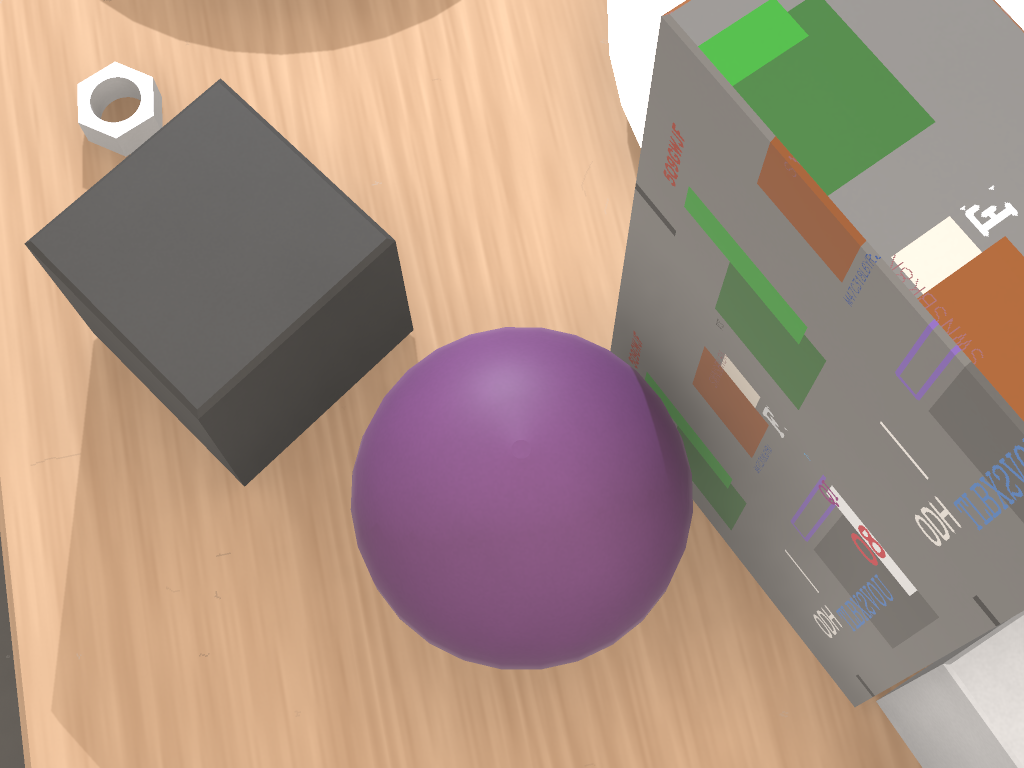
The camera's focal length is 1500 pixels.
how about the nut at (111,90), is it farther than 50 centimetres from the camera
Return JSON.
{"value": false}
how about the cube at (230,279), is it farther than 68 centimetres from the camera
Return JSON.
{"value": false}
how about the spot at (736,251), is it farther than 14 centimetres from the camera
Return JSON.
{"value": true}
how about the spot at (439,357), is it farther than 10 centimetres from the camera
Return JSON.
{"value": true}
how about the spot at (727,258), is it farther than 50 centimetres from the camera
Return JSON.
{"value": false}
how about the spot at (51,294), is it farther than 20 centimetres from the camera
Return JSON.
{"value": true}
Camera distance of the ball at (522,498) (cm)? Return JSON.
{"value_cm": 28.5}
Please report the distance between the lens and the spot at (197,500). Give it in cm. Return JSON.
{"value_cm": 36.0}
